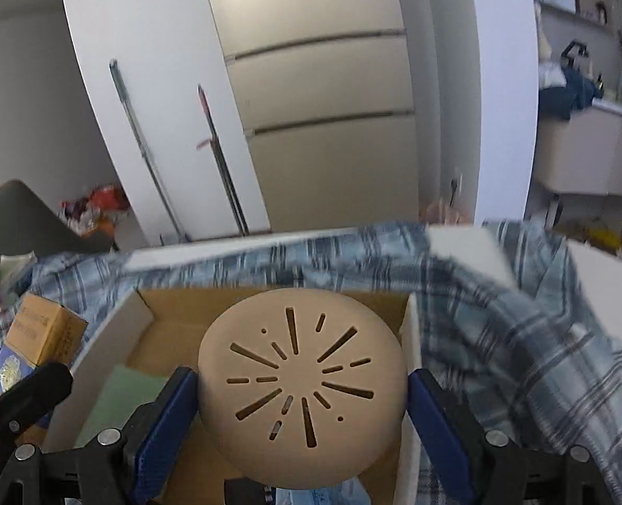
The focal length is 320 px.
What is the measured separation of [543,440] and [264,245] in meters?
0.32

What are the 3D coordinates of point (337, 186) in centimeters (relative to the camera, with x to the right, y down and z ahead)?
(8.7, -21.5, 103.0)

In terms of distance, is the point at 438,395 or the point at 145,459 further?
the point at 438,395

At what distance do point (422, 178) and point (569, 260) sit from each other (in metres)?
1.43

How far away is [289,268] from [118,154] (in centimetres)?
166.8

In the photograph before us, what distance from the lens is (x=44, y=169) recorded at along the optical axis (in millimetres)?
2060

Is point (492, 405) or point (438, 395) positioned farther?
point (492, 405)

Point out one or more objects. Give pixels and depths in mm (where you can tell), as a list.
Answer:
- open box (398, 466)
- tan disc (301, 387): 109 mm

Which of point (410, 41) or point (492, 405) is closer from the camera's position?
point (492, 405)

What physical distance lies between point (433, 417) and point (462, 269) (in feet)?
0.52

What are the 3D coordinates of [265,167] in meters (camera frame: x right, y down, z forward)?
(-0.146, -0.278, 1.017)

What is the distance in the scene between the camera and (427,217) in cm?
135.2

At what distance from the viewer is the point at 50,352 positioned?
107 mm

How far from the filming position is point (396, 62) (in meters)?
0.79

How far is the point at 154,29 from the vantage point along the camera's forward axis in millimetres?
1111

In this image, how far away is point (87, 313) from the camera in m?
0.31

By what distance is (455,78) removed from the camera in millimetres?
1062

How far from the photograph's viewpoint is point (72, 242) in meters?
0.92
